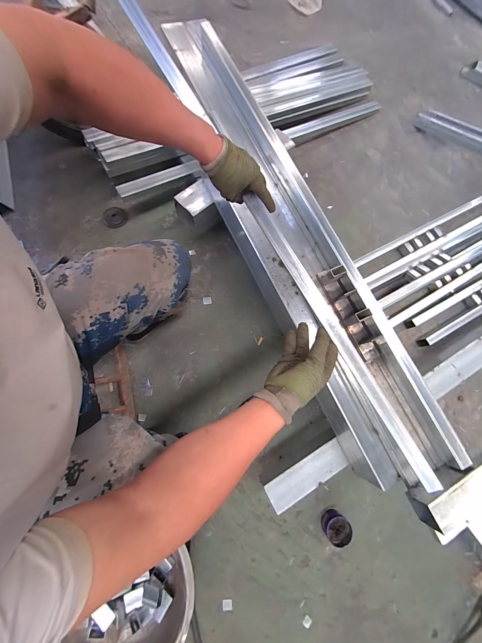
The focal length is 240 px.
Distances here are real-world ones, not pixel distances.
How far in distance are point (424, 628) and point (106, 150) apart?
177.2cm

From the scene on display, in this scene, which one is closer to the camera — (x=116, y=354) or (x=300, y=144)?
(x=116, y=354)

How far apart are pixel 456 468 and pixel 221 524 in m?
0.634

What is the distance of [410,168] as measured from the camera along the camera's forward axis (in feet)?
3.631

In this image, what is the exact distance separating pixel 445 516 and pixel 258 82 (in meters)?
1.584

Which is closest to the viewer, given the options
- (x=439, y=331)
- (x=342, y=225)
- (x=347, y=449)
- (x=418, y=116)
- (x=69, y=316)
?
(x=69, y=316)

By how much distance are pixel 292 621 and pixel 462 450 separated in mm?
687

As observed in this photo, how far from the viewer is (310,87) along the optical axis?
3.560 ft

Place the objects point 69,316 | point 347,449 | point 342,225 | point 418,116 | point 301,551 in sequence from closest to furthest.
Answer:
point 69,316 → point 347,449 → point 301,551 → point 342,225 → point 418,116

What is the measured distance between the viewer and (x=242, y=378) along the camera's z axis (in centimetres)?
82.9

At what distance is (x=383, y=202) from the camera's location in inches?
41.54

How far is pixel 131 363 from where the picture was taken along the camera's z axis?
80.9 cm

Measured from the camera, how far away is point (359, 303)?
0.595 meters

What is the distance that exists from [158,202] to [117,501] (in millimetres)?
985

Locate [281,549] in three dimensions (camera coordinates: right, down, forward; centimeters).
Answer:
(12.1, 68.2, 71.6)

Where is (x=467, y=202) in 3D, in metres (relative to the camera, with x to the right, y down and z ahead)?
(0.970, -0.509, 1.024)

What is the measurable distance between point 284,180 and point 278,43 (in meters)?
1.142

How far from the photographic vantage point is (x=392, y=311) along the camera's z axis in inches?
37.00

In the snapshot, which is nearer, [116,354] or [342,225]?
[116,354]

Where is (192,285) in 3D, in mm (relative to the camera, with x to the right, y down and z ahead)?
(-184, -136, 904)

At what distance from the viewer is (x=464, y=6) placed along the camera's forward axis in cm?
131.2

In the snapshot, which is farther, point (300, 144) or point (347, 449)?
point (300, 144)

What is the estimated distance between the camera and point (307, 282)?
47.4cm
